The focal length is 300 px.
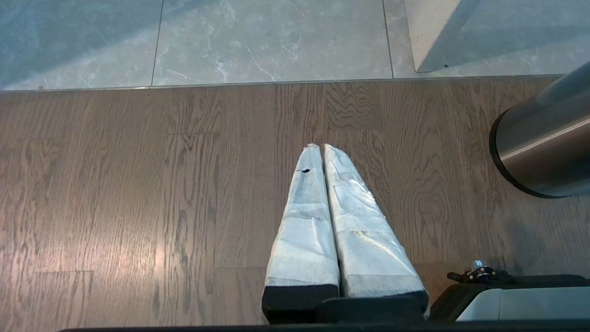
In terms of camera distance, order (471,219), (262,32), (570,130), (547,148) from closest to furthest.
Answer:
1. (570,130)
2. (547,148)
3. (471,219)
4. (262,32)

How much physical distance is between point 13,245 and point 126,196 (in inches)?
9.97

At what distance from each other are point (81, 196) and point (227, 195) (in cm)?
32.9

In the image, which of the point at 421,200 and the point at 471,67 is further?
the point at 471,67

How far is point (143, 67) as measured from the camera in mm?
764

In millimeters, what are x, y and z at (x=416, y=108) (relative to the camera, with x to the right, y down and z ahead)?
(295, -151, 719)

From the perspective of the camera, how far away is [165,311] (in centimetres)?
59.8

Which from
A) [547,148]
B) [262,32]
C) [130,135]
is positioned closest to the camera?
[547,148]

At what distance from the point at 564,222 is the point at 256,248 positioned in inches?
26.16

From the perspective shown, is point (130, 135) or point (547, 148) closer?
point (547, 148)

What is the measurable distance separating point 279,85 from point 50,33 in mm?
638

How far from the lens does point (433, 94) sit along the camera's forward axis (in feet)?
2.39

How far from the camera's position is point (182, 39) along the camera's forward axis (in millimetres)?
787

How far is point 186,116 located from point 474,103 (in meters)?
0.70

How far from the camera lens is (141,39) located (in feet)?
2.59

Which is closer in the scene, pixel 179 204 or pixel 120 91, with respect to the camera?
pixel 179 204

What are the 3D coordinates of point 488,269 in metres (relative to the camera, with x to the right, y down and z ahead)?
(0.293, 0.149, 0.450)

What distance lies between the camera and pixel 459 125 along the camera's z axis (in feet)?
2.31

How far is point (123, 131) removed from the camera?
712mm

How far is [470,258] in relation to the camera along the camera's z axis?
2.032 ft

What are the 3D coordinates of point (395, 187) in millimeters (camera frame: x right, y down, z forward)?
(225, 36, 666)

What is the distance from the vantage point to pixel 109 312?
600mm

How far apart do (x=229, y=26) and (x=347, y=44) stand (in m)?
0.32
